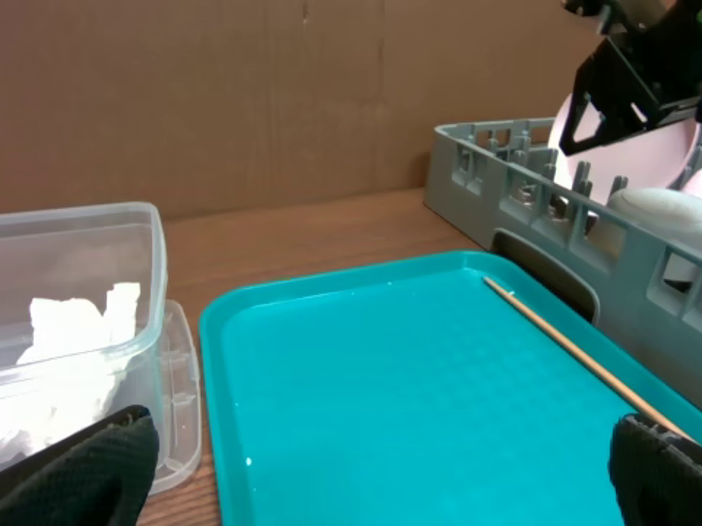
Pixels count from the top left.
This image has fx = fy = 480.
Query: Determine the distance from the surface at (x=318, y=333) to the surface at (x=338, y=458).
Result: Approximately 4.9 inches.
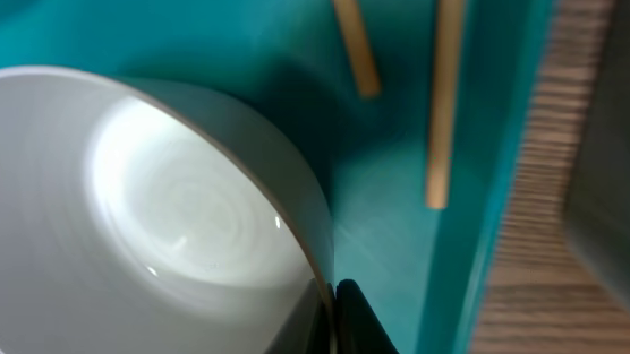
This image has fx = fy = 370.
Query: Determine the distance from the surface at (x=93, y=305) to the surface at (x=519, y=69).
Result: Approximately 5.9 inches.
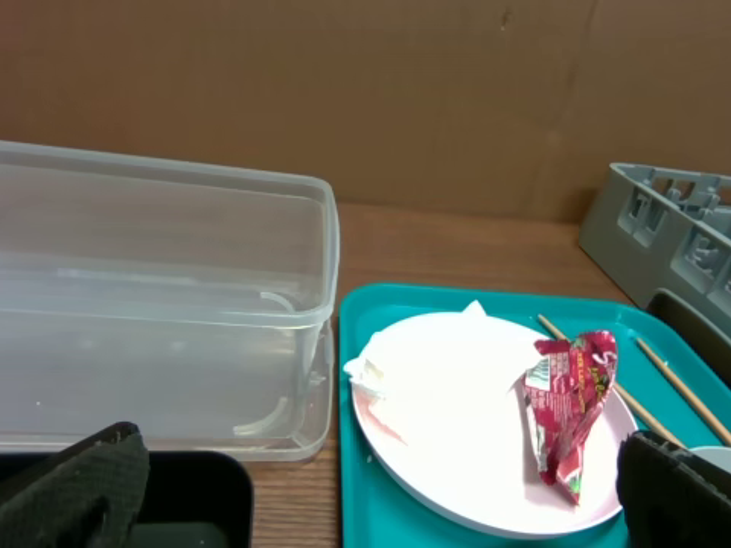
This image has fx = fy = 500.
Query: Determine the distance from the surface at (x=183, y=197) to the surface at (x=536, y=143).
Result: Approximately 16.9 inches.
